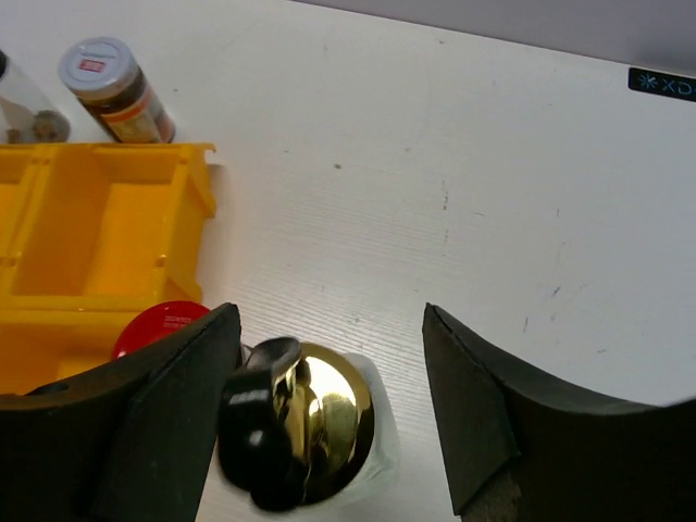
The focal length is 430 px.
(1) For this image, determine the depth of the surface at x=547, y=85.
Solution: Estimated at 18.2 inches.
(2) For this image, determine the depth of the surface at x=423, y=74.
Solution: Estimated at 18.5 inches.
(3) For this image, determine the depth of the surface at x=92, y=28.
Solution: Estimated at 19.9 inches.
(4) For this image, determine the depth of the surface at x=405, y=352.
Solution: Estimated at 14.1 inches.
(5) For this image, determine the depth of the surface at x=633, y=246.
Solution: Estimated at 15.3 inches.
(6) For this image, determine the depth of the surface at x=349, y=171.
Solution: Estimated at 16.7 inches.
(7) distance camera the surface at x=349, y=256
Solution: About 15.4 inches.
